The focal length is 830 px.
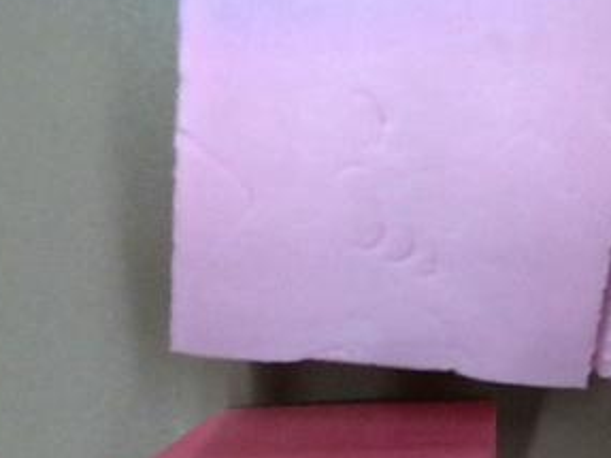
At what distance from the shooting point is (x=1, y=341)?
0.19 meters

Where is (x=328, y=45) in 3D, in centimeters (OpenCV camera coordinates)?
(0.3, -2.4, 11.5)

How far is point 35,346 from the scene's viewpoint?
0.19 meters

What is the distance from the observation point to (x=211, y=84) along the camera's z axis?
0.382 ft

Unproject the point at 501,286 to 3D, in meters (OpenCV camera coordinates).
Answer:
(0.029, 0.008, 0.118)

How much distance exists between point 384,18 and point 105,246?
94 mm

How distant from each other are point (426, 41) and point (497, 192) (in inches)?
0.89

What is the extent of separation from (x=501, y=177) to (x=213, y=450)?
72mm

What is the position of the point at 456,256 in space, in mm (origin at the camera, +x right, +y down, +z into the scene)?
(22, 4, 118)

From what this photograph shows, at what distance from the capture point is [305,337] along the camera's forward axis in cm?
12.2

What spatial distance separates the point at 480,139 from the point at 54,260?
4.20 inches

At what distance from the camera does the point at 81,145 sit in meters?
0.18

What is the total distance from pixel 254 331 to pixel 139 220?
0.07m

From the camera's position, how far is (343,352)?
0.400 ft

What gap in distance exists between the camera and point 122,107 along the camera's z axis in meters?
0.18

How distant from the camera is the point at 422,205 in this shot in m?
0.12

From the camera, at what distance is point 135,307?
18.5 cm

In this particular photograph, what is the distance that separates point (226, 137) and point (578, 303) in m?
0.06
